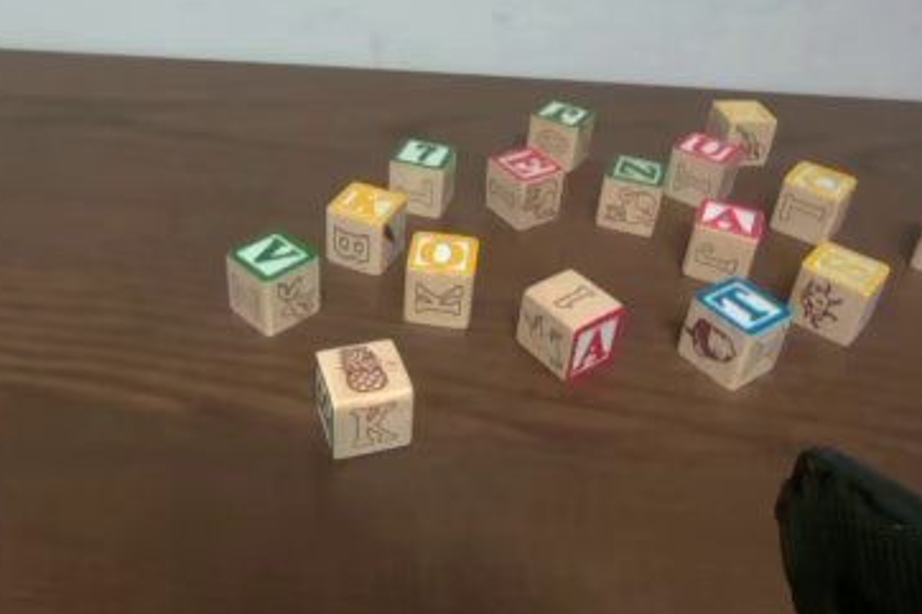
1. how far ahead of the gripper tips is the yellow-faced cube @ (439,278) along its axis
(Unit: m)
0.238 meters
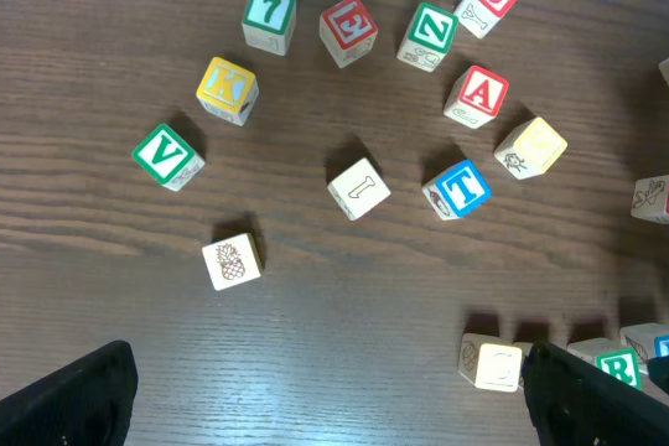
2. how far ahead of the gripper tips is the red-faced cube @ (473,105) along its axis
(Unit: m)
0.214 meters
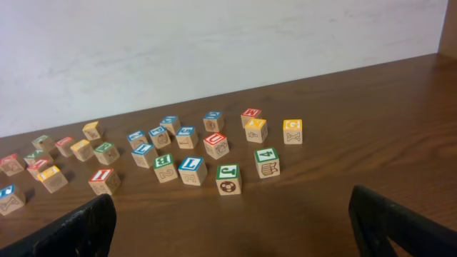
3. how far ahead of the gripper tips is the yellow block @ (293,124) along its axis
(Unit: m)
0.282 meters
